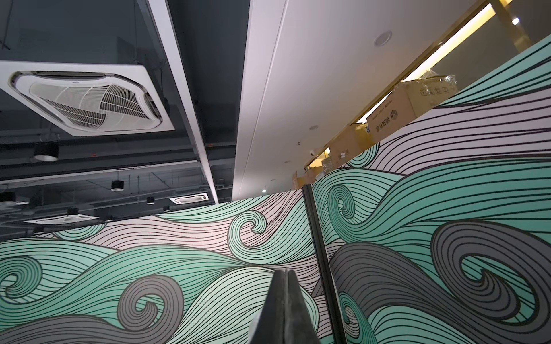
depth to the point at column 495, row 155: 244 mm
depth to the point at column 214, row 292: 573 mm
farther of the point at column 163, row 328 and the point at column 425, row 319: the point at column 163, row 328
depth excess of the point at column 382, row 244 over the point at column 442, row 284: 102 mm
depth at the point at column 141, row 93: 1266 mm
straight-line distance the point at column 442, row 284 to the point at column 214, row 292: 551 mm
